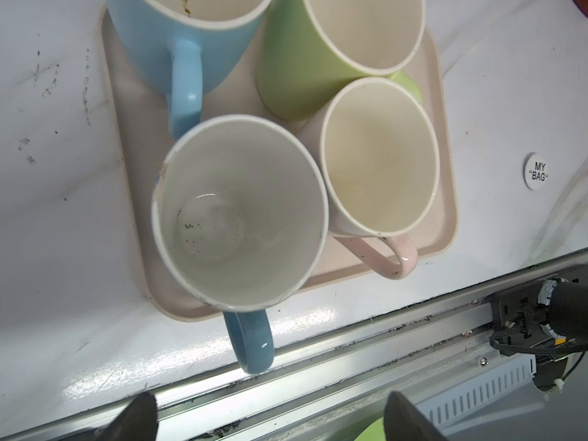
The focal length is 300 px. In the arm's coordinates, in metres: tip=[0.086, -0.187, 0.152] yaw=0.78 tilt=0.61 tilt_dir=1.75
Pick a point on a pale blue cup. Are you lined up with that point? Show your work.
Pale blue cup: pixel (185, 30)
Where the gripper would land if lowered vertically: (204, 320)
Gap right in the picture ~ -0.024 m
Gap up in the picture ~ 0.136 m
Picture right, in the arm's axes = (cos(yaw), sin(yaw)) = (cos(0.78), sin(0.78)) = (0.711, 0.703)
Picture up, in the arm's axes = (-sin(yaw), cos(yaw)) = (-0.703, 0.711)
Move = gap right * picture right + gap up * picture up = -0.024 * (0.711, 0.703) + 0.136 * (-0.703, 0.711) = (-0.113, 0.080) m
New position = tip + move = (0.086, -0.187) + (-0.113, 0.080) = (-0.027, -0.107) m
Distance to move = sqrt((-0.113)**2 + 0.080**2) = 0.138 m
Lined up (within 0.02 m)? 0.138 >= 0.02, so no
